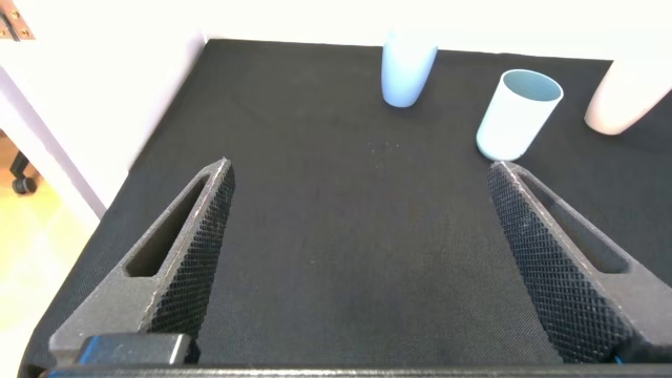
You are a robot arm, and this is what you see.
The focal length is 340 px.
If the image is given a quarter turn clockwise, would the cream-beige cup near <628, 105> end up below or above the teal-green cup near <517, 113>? Below
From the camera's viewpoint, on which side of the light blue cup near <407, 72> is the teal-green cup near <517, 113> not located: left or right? Left
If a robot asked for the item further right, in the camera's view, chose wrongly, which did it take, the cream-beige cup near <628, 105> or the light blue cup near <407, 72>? The light blue cup
